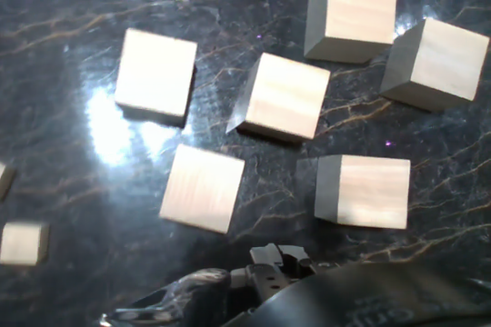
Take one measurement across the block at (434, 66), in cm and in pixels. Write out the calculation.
True span ≈ 8.1 cm
Edge pixels: (422, 108), (448, 23)
Span in pixels = √((448 − 422)² + (108 − 23)²) = 89 px
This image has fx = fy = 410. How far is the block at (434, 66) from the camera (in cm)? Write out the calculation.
Distance = focal length × true span / span in pixels = 410 × 8.1 / 89 = 37.3 cm
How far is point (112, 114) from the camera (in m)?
0.39
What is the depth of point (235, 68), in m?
0.40
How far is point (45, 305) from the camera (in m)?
0.37
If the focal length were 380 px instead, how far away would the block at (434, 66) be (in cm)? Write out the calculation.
Distance = focal length × true span / span in pixels = 380 × 8.1 / 89 = 34.6 cm
